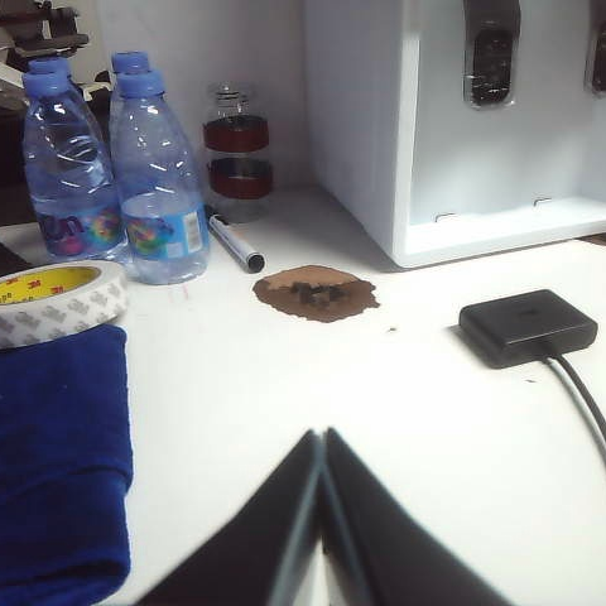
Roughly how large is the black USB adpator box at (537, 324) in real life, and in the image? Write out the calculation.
Physical span ≈ 7.6 cm
Edges: (470, 339), (585, 315)
Span in the image = √((585 − 470)² + (339 − 315)²) = 117 px
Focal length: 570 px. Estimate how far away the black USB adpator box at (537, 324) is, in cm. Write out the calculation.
Depth = focal length × physical span / span in the image = 570 × 7.6 / 117 = 37.0 cm
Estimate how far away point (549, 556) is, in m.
0.256
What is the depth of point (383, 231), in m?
0.495
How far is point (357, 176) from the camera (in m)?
0.534
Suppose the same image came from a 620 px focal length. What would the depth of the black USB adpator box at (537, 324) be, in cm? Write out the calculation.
Depth = focal length × physical span / span in the image = 620 × 7.6 / 117 = 40.3 cm
